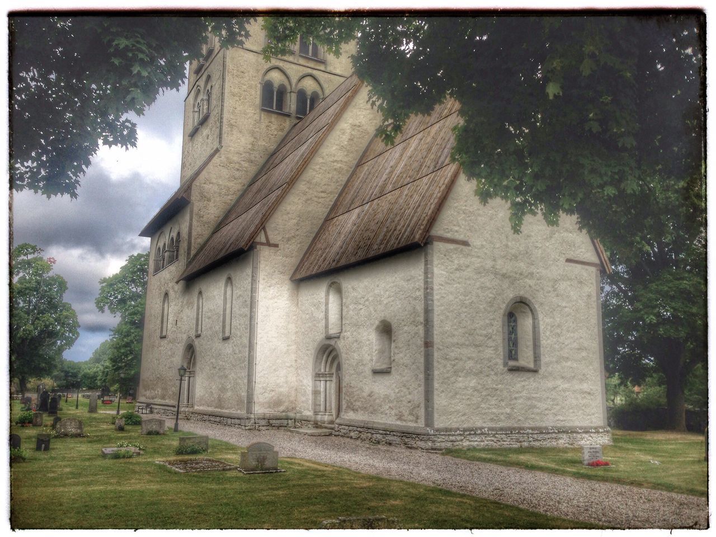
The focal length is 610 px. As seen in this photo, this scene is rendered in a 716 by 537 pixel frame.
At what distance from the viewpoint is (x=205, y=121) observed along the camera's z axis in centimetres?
2766

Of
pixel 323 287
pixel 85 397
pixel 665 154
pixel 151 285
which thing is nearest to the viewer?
pixel 665 154

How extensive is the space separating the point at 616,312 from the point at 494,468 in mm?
3843

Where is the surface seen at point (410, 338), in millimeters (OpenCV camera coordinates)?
(1299, 1744, 15273)

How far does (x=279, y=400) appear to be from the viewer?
63.7 feet

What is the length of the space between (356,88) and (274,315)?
27.8 feet

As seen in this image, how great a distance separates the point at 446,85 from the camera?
940 cm

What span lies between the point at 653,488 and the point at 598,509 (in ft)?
3.42

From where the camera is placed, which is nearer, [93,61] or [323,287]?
[93,61]

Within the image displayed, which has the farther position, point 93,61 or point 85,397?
point 85,397

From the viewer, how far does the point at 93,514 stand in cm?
696

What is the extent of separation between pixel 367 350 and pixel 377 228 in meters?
3.37

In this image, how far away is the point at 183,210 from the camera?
81.8 ft

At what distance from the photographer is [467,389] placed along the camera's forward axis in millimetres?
14594

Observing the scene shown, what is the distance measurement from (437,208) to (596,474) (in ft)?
22.9

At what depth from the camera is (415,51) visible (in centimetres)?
930

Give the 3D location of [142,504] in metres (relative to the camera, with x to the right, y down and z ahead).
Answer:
(-2.60, 2.84, 7.41)

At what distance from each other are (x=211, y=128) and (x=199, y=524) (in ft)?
73.3

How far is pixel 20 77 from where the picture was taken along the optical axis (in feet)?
27.1

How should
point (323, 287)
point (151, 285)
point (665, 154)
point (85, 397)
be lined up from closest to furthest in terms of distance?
point (665, 154), point (85, 397), point (323, 287), point (151, 285)

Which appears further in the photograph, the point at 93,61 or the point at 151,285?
the point at 151,285

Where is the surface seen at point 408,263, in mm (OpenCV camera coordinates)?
(1284, -121, 15602)

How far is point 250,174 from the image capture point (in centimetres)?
2572
